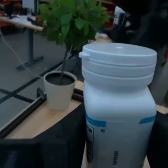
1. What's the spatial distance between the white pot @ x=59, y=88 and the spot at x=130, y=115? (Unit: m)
approx. 0.55 m
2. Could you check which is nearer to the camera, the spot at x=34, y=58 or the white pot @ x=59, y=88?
the white pot @ x=59, y=88
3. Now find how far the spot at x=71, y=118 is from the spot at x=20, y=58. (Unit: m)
approx. 3.41 m
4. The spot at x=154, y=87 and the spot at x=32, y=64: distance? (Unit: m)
approx. 2.41 m
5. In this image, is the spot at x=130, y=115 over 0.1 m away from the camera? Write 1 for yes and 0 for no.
0
